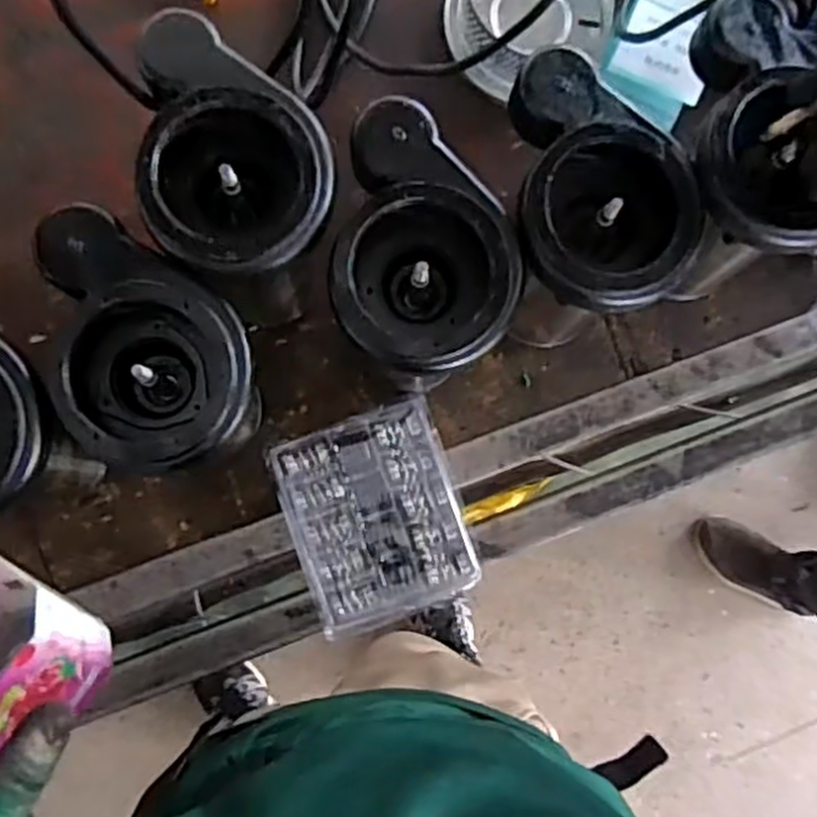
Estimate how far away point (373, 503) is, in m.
0.64
